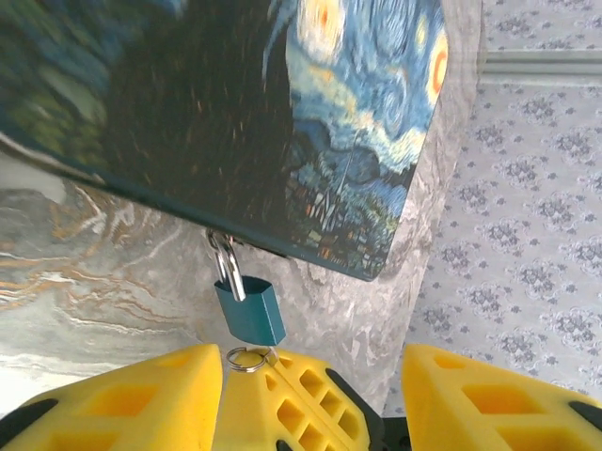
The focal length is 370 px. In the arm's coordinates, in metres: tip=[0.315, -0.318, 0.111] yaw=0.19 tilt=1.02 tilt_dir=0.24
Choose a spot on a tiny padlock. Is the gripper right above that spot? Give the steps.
Tiny padlock: at (247, 298)
Spot straight below the gripper: (99, 268)
Gap right in the picture ~ 0.023 m
Gap up in the picture ~ -0.007 m
Picture right, in the arm's axes = (cos(yaw), sin(yaw)) = (cos(0.19), sin(0.19)) = (0.982, 0.189)
Picture up, in the arm's axes = (-sin(yaw), cos(yaw)) = (-0.189, 0.982)
Move = gap right * picture right + gap up * picture up = 0.023 * (0.982, 0.189) + (-0.007) * (-0.189, 0.982) = (0.024, -0.003) m
New position = tip + move = (0.315, -0.318) + (0.024, -0.003) = (0.339, -0.321) m
Length of the move = sqrt(0.024**2 + (-0.003)**2) = 0.024 m
Lined up (within 0.02 m)? 0.024 >= 0.02, so no
